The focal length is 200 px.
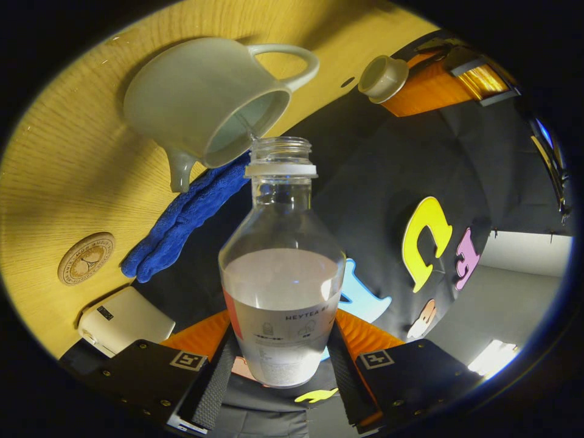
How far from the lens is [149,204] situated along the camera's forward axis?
216 mm

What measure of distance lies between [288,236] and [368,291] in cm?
54.3

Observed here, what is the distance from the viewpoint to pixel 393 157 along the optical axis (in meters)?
0.54

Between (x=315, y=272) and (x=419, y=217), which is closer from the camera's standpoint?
(x=315, y=272)

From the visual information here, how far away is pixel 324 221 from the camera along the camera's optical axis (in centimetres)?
46.9

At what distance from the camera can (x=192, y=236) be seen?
0.40 meters

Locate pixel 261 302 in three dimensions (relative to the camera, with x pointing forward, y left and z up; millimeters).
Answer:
(67, 12, -37)

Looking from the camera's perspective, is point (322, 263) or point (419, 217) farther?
point (419, 217)

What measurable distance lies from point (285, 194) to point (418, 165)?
2.176 ft

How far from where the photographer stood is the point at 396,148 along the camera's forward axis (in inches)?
20.71

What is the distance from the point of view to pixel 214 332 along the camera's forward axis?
0.286 ft

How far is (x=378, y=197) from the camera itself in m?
0.51

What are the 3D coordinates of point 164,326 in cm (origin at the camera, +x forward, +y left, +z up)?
(26.9, 25.9, -25.2)

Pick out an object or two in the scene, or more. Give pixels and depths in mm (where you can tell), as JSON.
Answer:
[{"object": "blue cloth", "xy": [182, 222]}, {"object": "bottle", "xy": [280, 286], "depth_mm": 67}, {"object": "desk", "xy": [54, 152]}, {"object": "lid", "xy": [381, 78]}, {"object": "round wooden coaster", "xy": [86, 258]}, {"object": "teapot", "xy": [204, 100]}]

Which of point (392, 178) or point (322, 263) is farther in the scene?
point (392, 178)

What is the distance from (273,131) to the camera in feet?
1.28

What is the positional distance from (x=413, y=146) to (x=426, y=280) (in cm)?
56.7

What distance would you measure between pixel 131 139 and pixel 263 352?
0.630 ft
